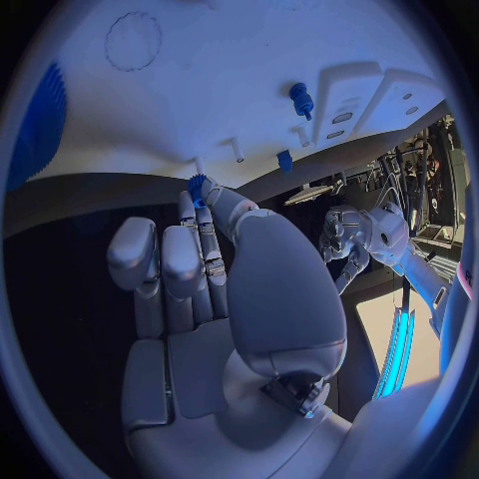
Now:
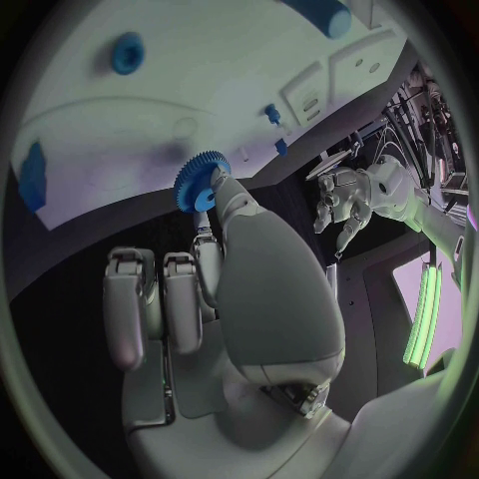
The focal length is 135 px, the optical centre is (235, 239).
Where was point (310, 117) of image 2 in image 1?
[332, 135]
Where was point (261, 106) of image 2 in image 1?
[291, 80]
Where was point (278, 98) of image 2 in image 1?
[316, 81]
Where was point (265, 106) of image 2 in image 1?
[296, 84]
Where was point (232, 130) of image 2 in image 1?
[234, 97]
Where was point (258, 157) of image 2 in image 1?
[252, 164]
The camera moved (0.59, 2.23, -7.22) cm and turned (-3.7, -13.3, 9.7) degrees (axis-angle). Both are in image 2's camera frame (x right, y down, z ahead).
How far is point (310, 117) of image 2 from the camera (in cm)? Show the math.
Same point in image 1: (332, 135)
Lens distortion: too large to triangulate
Depth ≈ 15.9 cm
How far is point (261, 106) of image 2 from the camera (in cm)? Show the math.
Same point in image 1: (291, 80)
Lens distortion: too large to triangulate
Depth ≈ 11.9 cm
